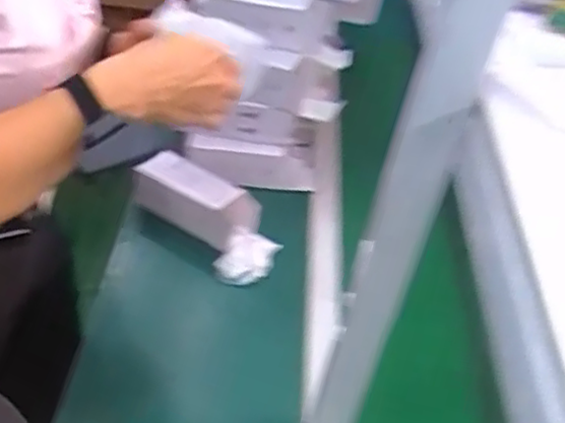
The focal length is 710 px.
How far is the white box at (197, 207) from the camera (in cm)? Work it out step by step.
Endpoints: (139, 165), (255, 231)
Physical size ~ 21.8 cm
Size in pixels = sqrt((255 - 139)**2 + (231 - 165)**2) = 133 px
Distance = focal length * physical size / size in pixels = 710 * 21.8 / 133 = 116.4 cm
